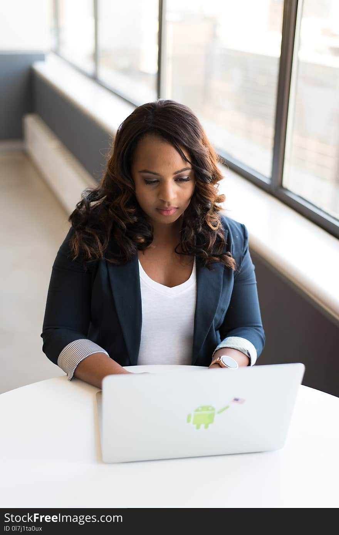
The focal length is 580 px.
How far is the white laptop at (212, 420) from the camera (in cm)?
98.7
